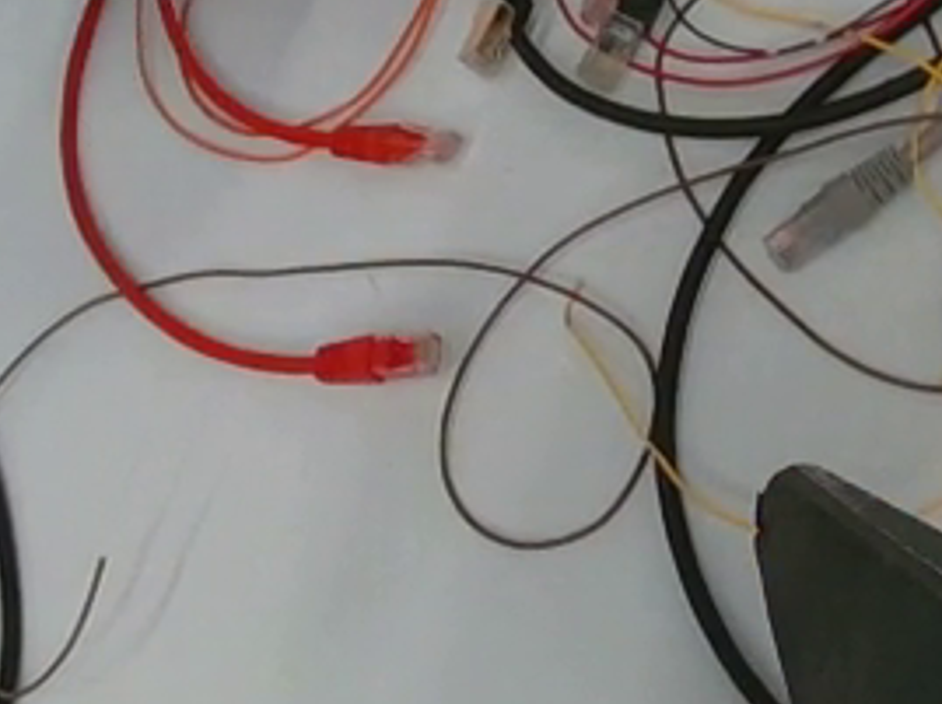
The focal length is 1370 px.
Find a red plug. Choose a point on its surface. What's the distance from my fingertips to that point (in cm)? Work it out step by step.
Where the fingertips would meet: pixel (361, 493), depth ≈ 14.9 cm
Red plug: pixel (369, 362), depth ≈ 41.0 cm
Ahead = object depth - fingertip depth = 41.0 - 14.9 = 26.1 cm
Right of the fingertips ≈ 0.0 cm
Down from the fingertips ≈ -1.0 cm
Straight-line distance = sqrt(ahead^2 + right^2 + down^2) = sqrt(26.1^2 + 0.0^2 + (-1.0)^2) = 26.1 cm
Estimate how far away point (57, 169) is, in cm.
50.1
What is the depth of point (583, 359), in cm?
39.7
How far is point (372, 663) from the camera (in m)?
0.395
